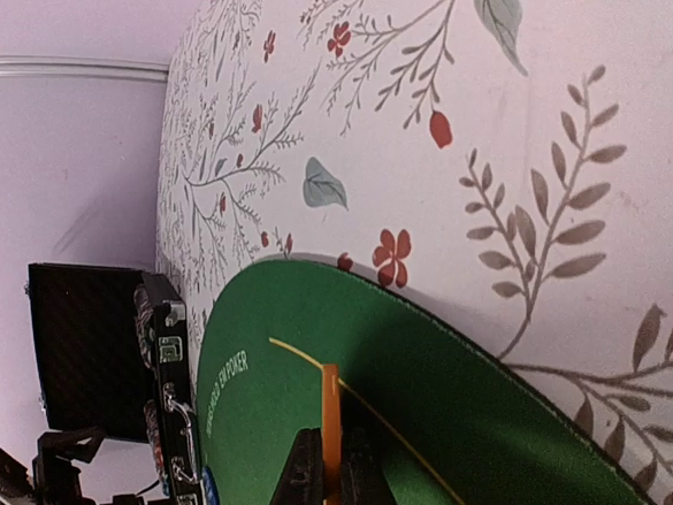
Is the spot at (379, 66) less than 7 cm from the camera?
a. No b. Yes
a
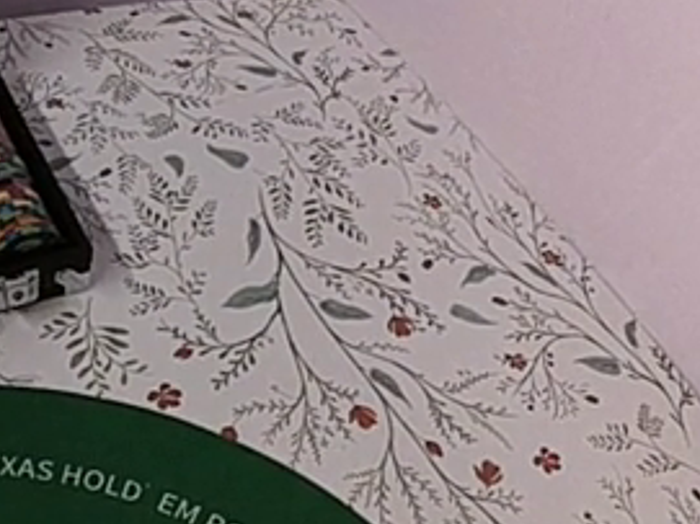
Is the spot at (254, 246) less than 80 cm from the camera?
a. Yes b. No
a
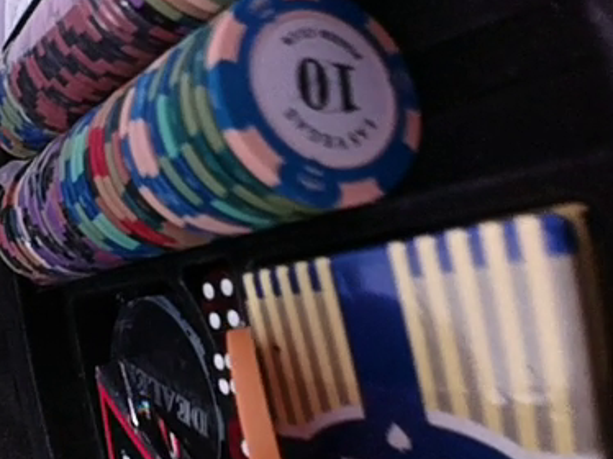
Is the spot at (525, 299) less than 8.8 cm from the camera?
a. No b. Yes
b
